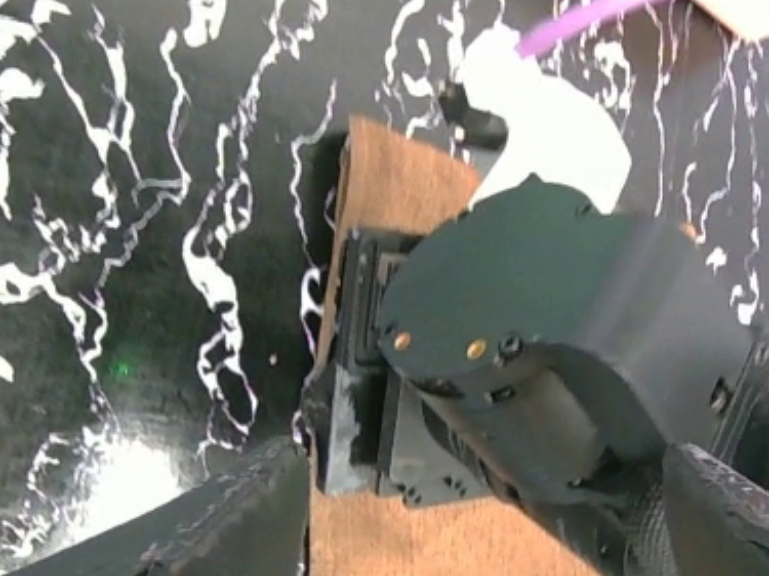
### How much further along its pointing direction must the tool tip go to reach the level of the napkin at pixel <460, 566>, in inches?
4.0 in along the approach axis.

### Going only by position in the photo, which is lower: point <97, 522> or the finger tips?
In the photo, point <97, 522> appears lower than the finger tips.

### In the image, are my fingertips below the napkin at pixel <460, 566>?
No.

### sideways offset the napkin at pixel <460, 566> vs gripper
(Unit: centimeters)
2.0 cm to the left, approximately.

